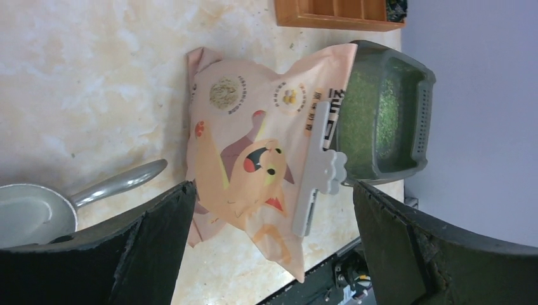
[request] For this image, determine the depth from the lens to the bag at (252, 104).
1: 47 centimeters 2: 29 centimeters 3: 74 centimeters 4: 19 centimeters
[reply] 2
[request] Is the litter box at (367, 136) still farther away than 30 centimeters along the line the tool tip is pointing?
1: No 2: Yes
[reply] 1
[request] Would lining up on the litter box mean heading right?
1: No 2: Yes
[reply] 2
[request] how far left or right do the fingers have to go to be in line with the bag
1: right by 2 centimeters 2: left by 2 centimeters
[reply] 2
